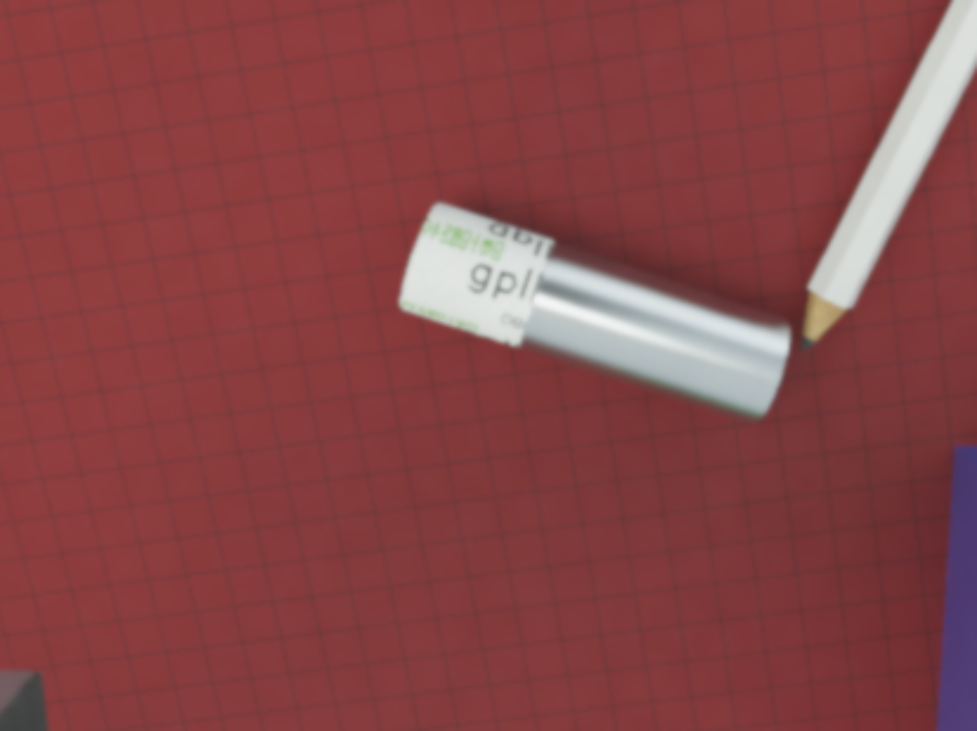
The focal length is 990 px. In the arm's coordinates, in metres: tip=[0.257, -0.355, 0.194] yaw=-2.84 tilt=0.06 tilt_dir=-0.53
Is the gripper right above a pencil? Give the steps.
Pencil: pixel (923, 114)
Spot straight below the gripper: (600, 359)
Error right in the picture ~ 0.058 m
Error up in the picture ~ 0.051 m
Picture right, in the arm's axes = (cos(yaw), sin(yaw)) = (cos(-2.84), sin(-2.84)) = (-0.955, -0.297)
Picture up, in the arm's axes = (-sin(yaw), cos(yaw)) = (0.297, -0.955)
Move = error right * picture right + error up * picture up = 0.058 * (-0.955, -0.297) + 0.051 * (0.297, -0.955) = (-0.040, -0.066) m
Goal = tip + move = (0.257, -0.355) + (-0.040, -0.066) = (0.217, -0.421) m
Distance to move = sqrt((-0.040)**2 + (-0.066)**2) = 0.077 m
Lined up (within 0.02 m)? 0.077 >= 0.02, so no
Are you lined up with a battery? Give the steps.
Battery: pixel (597, 313)
Spot straight below the gripper: (600, 359)
Error right in the picture ~ -0.001 m
Error up in the picture ~ 0.015 m
Picture right, in the arm's axes = (cos(yaw), sin(yaw)) = (cos(-2.84), sin(-2.84)) = (-0.955, -0.297)
Picture up, in the arm's axes = (-sin(yaw), cos(yaw)) = (0.297, -0.955)
Move = error right * picture right + error up * picture up = -0.001 * (-0.955, -0.297) + 0.015 * (0.297, -0.955) = (0.005, -0.014) m
Goal = tip + move = (0.257, -0.355) + (0.005, -0.014) = (0.262, -0.369) m
Distance to move = sqrt(0.005**2 + (-0.014)**2) = 0.015 m
Lined up (within 0.02 m)? 0.015 < 0.02, so yes
